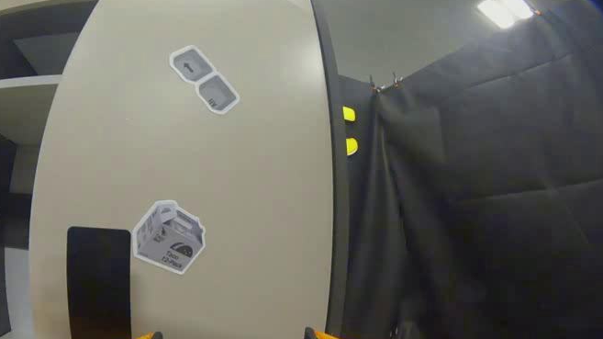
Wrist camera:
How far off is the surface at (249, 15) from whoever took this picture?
0.307 m.
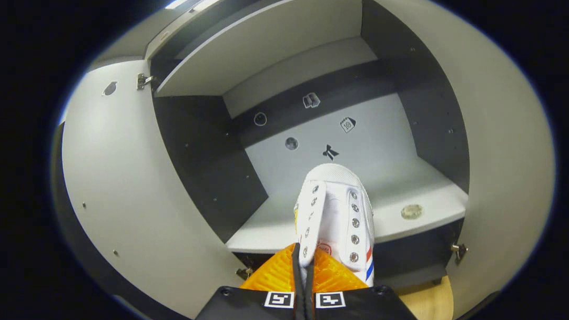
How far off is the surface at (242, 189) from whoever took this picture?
0.435 m.
